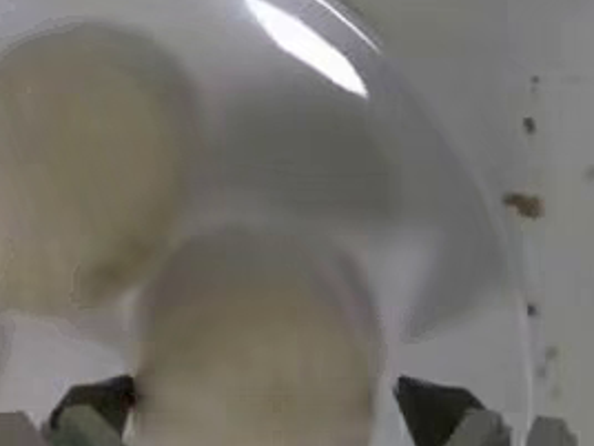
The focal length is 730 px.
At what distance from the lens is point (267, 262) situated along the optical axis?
0.789ft

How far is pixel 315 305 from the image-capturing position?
0.25 metres

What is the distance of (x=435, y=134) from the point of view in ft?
0.80

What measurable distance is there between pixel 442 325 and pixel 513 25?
113mm

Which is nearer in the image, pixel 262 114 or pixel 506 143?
pixel 262 114

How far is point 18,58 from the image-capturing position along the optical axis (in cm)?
22.2

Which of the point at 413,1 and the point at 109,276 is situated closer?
the point at 109,276

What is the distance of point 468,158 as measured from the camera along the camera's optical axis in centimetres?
26.8

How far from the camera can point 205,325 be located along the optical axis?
9.97 inches

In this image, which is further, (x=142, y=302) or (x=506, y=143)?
(x=506, y=143)

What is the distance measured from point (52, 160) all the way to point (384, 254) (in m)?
0.11

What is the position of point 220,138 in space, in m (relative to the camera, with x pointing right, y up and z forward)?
(-0.026, 0.028, 0.238)

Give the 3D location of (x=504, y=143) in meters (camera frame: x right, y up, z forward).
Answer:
(0.075, 0.029, 0.271)

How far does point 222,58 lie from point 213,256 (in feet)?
0.21

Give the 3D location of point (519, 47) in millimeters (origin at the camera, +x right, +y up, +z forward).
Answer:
(81, 64, 273)

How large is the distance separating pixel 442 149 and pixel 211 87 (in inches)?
3.09

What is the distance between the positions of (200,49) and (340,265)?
0.08 m

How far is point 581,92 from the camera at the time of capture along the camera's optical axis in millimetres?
279

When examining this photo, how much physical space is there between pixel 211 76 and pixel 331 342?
10.0cm

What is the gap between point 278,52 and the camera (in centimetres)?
23.5

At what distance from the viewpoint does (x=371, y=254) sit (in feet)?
0.81
